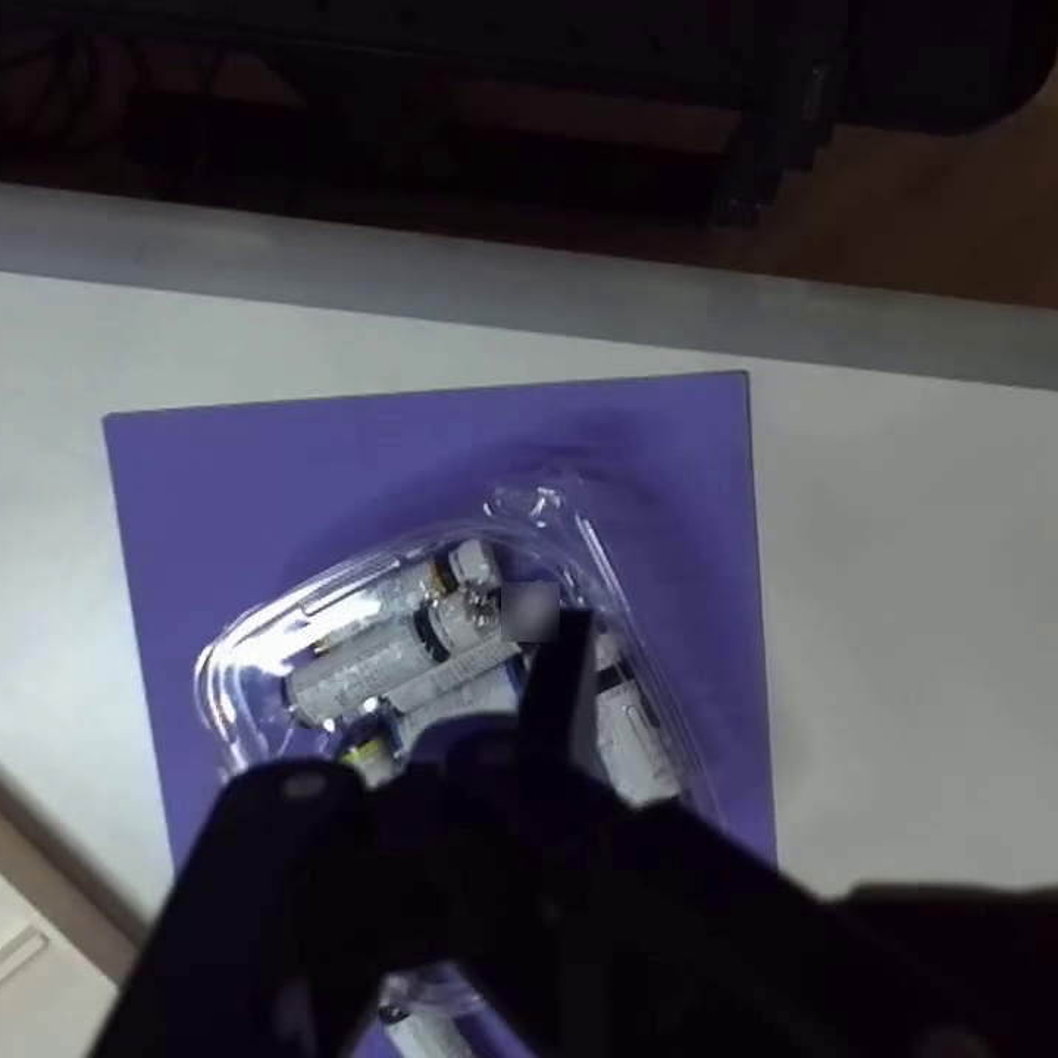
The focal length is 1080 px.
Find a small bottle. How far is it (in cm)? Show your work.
Position in the image: (334, 688)
Edges: (293, 712), (491, 603)
Apparent size = √((491 − 293)² + (712 − 603)²) = 226 px
True size ≈ 9.2 cm
Depth = focal length × true size / apparent size = 1080 × 9.2 / 226 = 44.0 cm
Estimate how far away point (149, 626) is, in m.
0.44
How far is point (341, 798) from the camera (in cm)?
10.5
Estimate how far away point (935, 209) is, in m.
1.26
